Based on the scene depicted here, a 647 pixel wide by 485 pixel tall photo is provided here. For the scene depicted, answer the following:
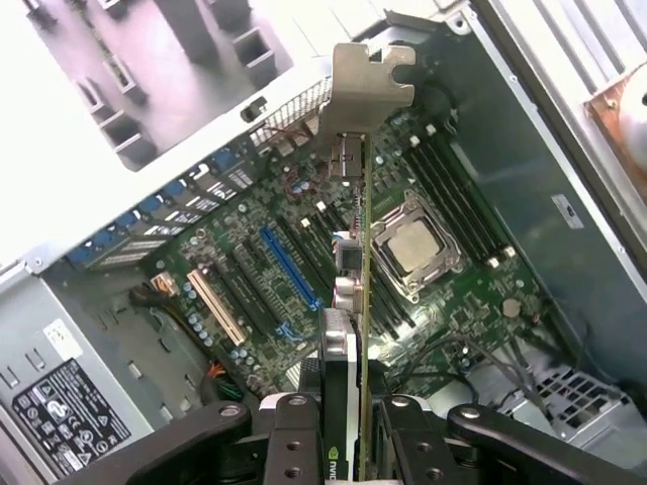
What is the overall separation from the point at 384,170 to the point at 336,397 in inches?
12.41

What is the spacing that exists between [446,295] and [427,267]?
0.038 metres

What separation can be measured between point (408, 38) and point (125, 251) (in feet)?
0.881

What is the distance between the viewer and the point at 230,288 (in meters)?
0.394

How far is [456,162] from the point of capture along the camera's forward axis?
0.411 meters

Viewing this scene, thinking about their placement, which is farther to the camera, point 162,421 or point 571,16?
point 571,16

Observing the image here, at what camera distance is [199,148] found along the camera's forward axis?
9.87 inches

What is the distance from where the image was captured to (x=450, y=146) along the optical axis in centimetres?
41.0

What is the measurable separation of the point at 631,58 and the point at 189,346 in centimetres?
57.4

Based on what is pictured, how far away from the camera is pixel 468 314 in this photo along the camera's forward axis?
1.367 feet

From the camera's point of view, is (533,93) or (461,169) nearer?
(533,93)

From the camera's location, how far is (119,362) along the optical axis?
27.2cm

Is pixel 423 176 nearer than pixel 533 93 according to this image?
No

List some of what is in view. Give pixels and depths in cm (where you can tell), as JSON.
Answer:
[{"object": "motherboard", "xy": [329, 263]}, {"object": "gpu", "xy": [349, 304], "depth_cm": 14.8}, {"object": "bare processor", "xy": [417, 248], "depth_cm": 40.5}]

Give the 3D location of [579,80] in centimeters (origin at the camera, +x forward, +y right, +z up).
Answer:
(44.2, 28.9, 18.8)

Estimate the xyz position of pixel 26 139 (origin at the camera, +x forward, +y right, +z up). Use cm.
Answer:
(40.7, -30.6, 11.1)

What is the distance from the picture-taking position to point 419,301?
413 millimetres

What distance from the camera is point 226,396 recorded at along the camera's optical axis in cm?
37.1
